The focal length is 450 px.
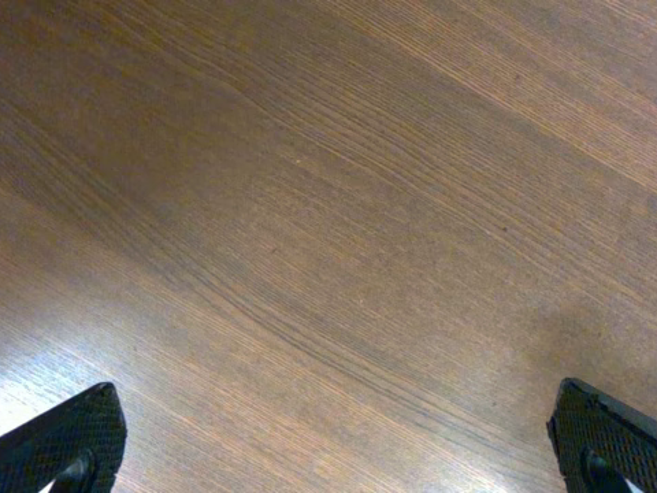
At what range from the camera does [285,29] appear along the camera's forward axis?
1.287 ft

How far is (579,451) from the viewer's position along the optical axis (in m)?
0.084

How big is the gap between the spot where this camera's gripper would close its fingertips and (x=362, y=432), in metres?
0.316

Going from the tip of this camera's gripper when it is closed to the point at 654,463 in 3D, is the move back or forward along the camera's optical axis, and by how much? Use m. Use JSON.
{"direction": "back", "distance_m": 0.031}

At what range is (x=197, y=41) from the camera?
0.397 meters

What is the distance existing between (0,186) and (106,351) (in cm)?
17.7

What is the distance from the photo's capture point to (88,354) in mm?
400

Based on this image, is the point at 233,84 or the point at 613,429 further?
the point at 233,84

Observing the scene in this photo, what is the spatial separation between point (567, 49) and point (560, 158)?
0.309ft

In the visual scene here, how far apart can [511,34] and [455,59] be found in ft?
0.174

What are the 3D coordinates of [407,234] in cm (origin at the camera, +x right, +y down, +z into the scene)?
(6.8, -1.0, 38.2)

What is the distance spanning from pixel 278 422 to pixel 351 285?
135 millimetres

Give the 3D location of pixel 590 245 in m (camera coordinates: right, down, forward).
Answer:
(0.225, -0.001, 0.372)

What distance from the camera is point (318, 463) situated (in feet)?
1.265

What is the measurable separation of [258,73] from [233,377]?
0.268 metres

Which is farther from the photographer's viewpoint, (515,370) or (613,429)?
(515,370)

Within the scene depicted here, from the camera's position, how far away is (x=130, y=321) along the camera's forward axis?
0.398 metres

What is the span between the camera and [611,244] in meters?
0.370

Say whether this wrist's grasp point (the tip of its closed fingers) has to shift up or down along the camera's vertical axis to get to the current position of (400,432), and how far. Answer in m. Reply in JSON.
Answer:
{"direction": "down", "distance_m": 0.126}

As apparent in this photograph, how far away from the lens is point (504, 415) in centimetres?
37.5

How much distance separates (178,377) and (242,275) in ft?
0.349

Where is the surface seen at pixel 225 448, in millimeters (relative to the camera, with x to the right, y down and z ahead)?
(-90, 177, 391)

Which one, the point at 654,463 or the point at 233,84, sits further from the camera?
the point at 233,84

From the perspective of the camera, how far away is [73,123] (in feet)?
1.325

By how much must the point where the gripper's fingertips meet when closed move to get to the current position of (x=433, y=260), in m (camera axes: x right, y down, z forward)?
(0.088, -0.022, 0.285)
